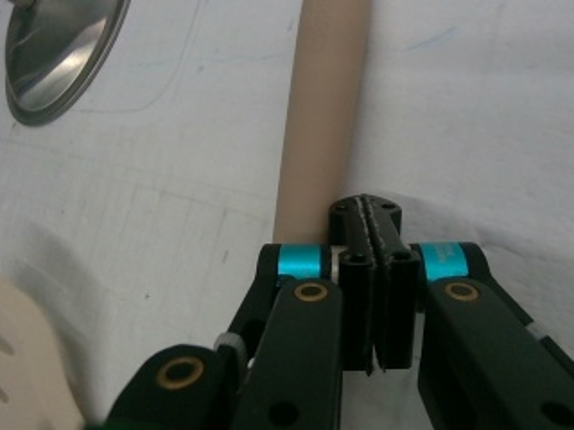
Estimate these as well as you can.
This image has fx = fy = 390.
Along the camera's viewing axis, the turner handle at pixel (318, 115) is 0.111 metres out.
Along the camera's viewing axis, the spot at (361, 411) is 0.104 metres out.
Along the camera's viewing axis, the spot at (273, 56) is 0.142 metres out.
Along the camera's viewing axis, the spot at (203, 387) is 0.052 metres out.
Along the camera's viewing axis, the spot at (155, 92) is 0.180 metres out.
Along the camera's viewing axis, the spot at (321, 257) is 0.085 metres out.
